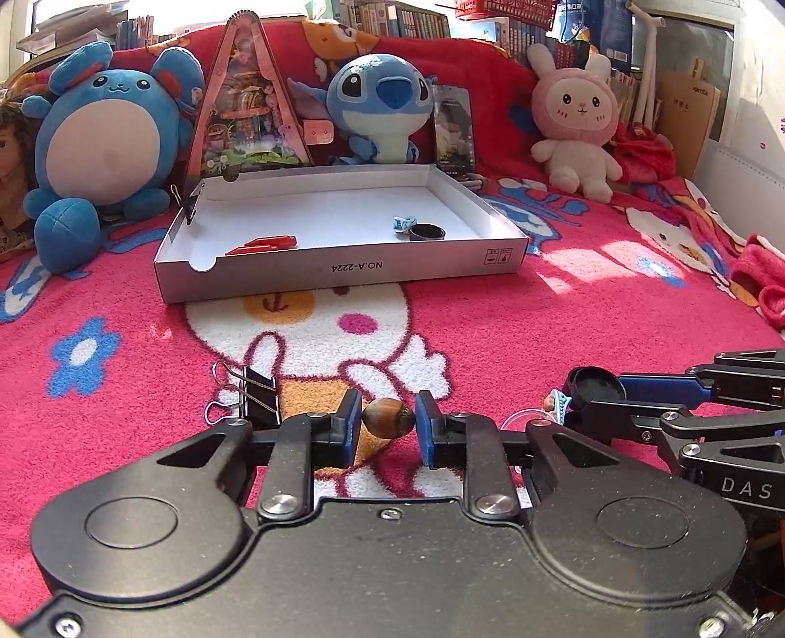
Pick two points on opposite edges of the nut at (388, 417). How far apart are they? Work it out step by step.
True size: about 1.7 cm
Edge pixels: (388, 397), (388, 439)
Size in the image = 439 - 397 = 42 px
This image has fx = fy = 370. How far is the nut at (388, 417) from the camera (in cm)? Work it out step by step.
Distance = focal length * true size / size in the image = 370 * 1.7 / 42 = 15.0 cm
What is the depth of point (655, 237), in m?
0.44
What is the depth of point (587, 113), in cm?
49.6
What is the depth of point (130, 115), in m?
0.29
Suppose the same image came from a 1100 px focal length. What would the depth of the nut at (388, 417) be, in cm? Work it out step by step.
Distance = focal length * true size / size in the image = 1100 * 1.7 / 42 = 44.5 cm
